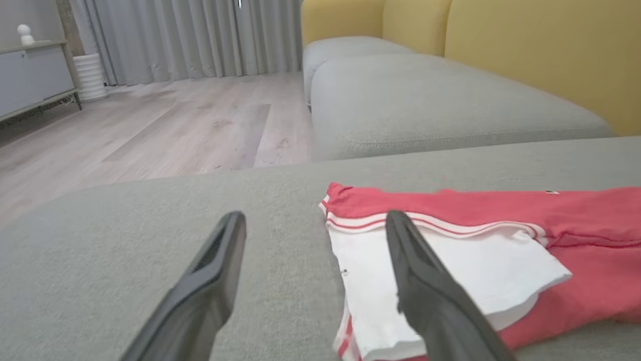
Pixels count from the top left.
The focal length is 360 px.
**Question:** Tell me the distance from the camera to the spot at pixel (618, 134). Measure in millimetres.
**Answer:** 708 mm

**Question:** Guess how far the spot at pixel (466, 304) is from the lens. Measure in millimetres.
**Answer:** 71 mm

**Question:** For this image, determine the depth of the spot at pixel (197, 141). Measure in millimetres.
**Answer:** 1770 mm

**Question:** How far away from the viewer does the spot at pixel (271, 29) sit in millimetres?
**Answer:** 3467 mm

**Question:** I need to know: is the spot at pixel (316, 197) nearer the camera than the spot at pixel (387, 313) is? Yes or no?
**Answer:** no

